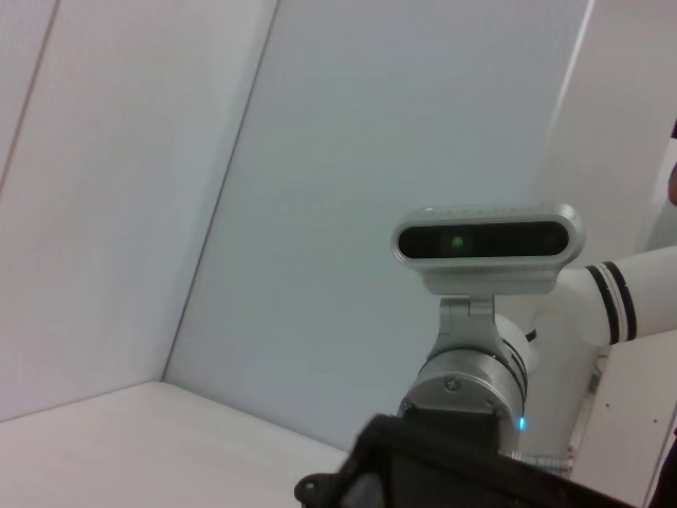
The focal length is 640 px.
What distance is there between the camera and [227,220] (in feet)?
2.87

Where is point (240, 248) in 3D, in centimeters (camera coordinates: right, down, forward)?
(-12.3, -1.2, 86.9)

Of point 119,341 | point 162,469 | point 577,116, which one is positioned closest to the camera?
point 162,469

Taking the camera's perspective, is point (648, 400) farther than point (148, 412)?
Yes

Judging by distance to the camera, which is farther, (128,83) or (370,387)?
(370,387)

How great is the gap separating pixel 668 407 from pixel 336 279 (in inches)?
54.11

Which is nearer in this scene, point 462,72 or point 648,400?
point 462,72

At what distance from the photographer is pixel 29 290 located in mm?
578

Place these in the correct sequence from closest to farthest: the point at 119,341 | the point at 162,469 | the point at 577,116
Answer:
the point at 162,469
the point at 119,341
the point at 577,116

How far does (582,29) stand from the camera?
30.25 inches

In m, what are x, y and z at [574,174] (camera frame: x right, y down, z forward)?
(0.676, -0.231, 1.805)

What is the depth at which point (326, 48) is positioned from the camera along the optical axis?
84.5 centimetres

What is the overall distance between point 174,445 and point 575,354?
4.741 ft

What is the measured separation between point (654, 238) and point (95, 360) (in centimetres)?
178.4

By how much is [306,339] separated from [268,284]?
8.9cm

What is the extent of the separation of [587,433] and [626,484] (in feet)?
0.55

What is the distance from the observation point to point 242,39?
2.681ft

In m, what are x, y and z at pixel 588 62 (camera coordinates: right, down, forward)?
(0.694, -0.525, 1.758)

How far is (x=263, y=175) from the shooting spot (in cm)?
86.3

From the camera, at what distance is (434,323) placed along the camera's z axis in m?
0.81

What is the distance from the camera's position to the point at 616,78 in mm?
1794

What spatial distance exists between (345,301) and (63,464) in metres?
0.39

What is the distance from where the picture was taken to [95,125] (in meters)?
0.59
